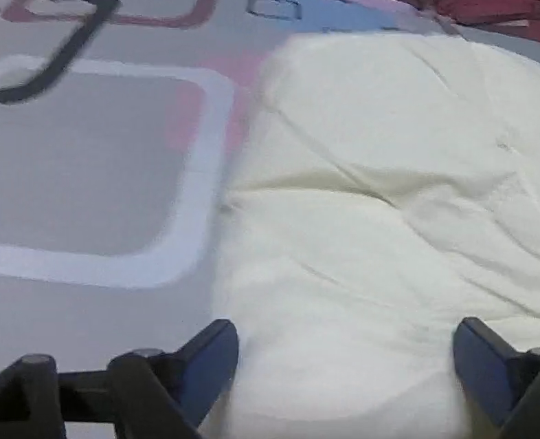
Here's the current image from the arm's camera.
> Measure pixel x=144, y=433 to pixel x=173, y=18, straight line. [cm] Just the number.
54.3
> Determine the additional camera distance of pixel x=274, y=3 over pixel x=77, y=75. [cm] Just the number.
19.3
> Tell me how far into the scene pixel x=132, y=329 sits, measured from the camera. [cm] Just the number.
25.5
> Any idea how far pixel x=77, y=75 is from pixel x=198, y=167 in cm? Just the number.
17.3
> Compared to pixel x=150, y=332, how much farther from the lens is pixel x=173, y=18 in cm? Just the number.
28.8
